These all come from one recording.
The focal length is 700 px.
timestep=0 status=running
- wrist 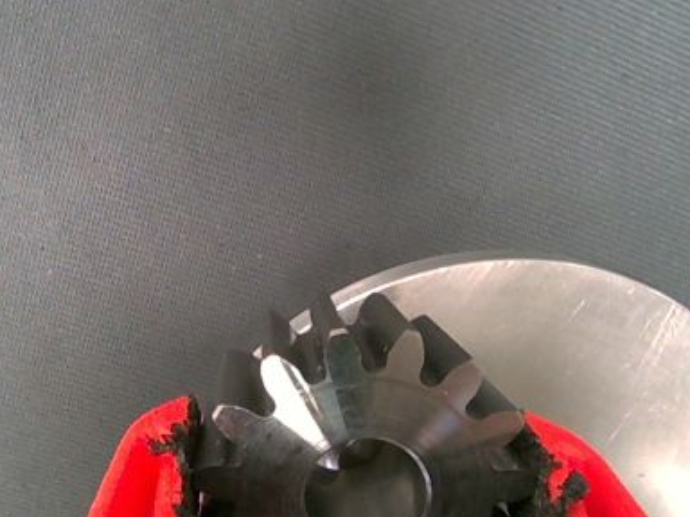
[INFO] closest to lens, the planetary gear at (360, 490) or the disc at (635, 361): the planetary gear
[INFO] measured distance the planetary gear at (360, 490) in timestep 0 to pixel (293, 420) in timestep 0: 0.5 inches
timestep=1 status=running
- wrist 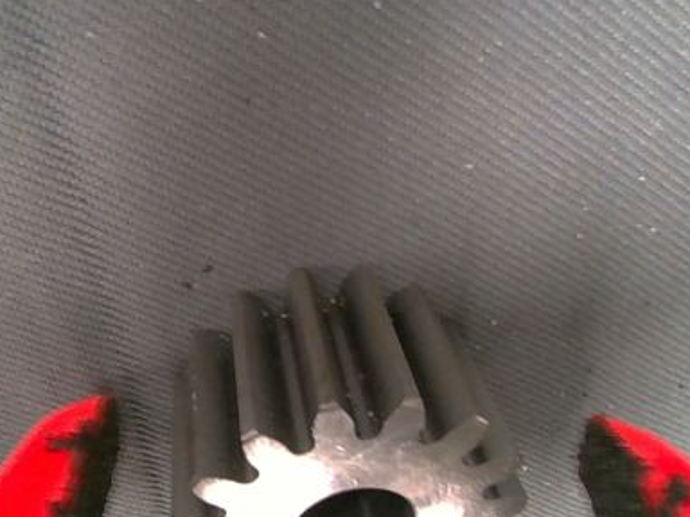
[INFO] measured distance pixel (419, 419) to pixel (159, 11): 1.9 inches
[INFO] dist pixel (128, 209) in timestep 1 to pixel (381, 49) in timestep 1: 1.3 inches
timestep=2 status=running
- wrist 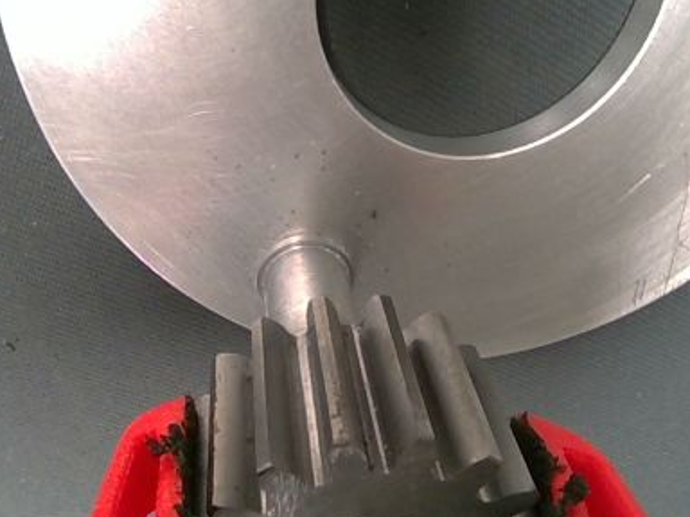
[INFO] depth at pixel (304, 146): 4.1 inches
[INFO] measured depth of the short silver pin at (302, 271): 4.3 inches
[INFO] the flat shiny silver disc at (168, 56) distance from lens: 3.7 inches
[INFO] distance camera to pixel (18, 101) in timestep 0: 4.6 inches
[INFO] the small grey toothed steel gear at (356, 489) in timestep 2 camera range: 2.9 inches
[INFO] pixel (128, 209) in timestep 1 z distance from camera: 3.1 inches
